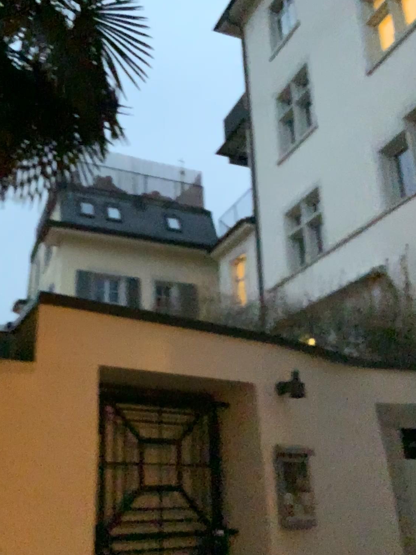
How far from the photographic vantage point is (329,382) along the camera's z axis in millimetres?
4939

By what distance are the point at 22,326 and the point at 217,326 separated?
158 cm

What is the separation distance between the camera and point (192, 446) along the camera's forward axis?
15.1 ft

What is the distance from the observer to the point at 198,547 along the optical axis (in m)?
4.39

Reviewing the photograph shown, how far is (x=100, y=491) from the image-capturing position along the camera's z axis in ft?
13.3

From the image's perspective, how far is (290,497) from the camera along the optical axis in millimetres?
4453

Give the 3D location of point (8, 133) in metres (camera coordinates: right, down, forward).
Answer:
(-1.08, -0.77, 3.20)

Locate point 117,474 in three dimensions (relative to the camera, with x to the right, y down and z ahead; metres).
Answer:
(-0.64, 1.39, 4.18)

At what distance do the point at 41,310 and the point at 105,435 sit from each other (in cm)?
105

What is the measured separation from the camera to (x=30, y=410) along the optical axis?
3481 mm

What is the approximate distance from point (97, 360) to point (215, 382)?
1076 millimetres

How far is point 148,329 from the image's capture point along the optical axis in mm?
4188

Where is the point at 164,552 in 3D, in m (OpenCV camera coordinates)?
(-0.31, 1.95, 4.20)

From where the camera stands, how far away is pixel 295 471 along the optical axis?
14.9 ft

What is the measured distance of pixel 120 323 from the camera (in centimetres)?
407
